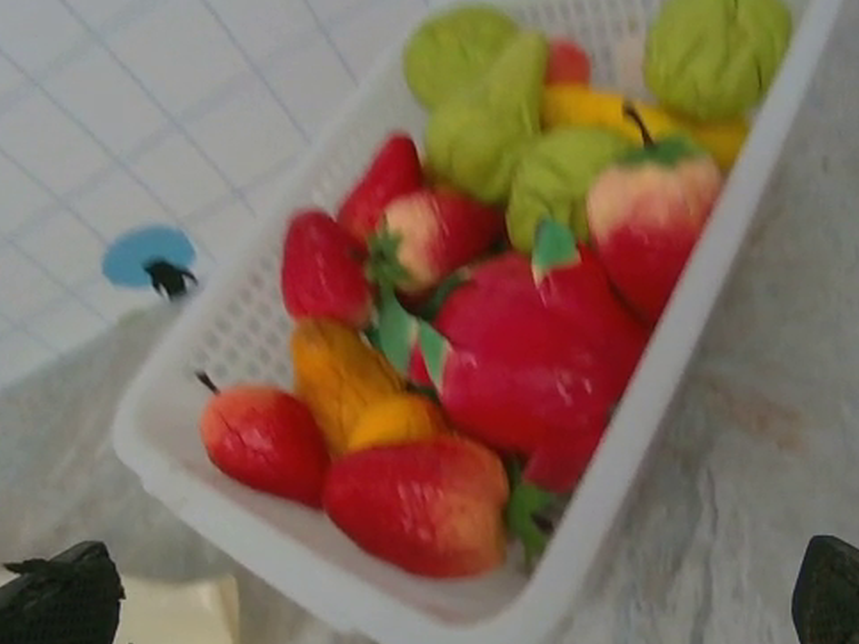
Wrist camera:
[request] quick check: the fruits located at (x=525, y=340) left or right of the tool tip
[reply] right
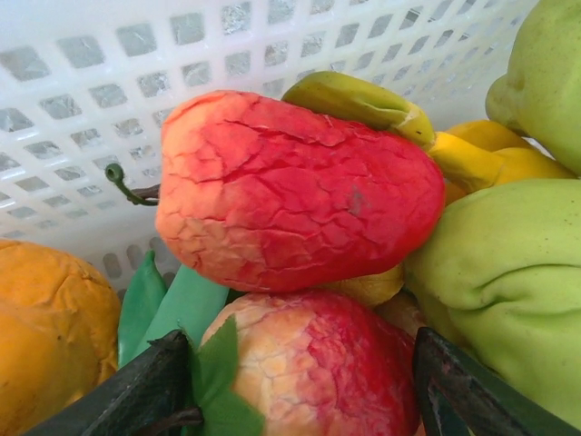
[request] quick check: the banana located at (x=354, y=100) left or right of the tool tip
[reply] right
